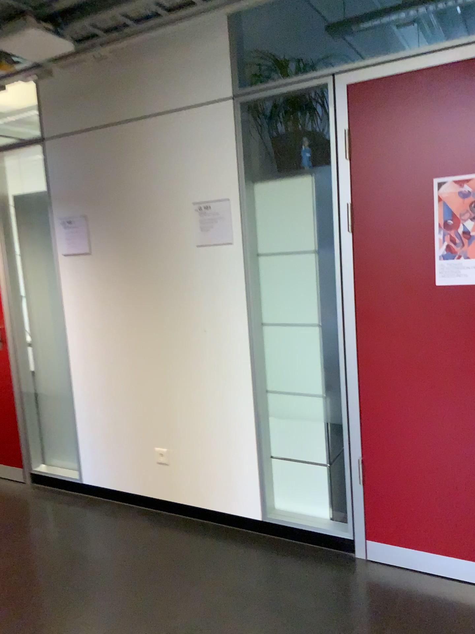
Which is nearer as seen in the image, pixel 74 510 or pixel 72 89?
pixel 72 89

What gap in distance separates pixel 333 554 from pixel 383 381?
876 millimetres

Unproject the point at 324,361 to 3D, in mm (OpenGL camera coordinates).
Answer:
(412, -242, -2480)

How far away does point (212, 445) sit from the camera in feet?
9.10

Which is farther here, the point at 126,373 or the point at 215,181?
the point at 126,373

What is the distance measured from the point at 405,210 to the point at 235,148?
84cm

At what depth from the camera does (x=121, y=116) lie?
109 inches

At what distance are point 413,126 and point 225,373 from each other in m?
1.42

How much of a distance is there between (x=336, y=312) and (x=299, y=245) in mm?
382

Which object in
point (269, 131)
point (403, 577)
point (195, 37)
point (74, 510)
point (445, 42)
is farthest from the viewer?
point (74, 510)

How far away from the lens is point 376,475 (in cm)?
236

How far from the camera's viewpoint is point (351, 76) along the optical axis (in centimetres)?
213

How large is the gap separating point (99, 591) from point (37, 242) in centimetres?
209

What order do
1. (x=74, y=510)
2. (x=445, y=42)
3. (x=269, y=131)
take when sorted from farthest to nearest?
(x=74, y=510) > (x=269, y=131) > (x=445, y=42)

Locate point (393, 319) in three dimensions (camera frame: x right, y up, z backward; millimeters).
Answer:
(663, -40, -2229)

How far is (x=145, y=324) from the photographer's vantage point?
2.87m

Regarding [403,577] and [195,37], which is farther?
[195,37]

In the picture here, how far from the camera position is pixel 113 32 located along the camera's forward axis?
2.06 meters

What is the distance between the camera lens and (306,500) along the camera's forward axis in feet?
8.77

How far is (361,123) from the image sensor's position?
7.15ft

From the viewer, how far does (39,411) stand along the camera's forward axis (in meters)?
3.51

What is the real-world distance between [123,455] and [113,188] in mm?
1529

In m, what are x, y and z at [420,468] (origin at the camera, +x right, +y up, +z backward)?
(0.79, -0.68, -2.26)
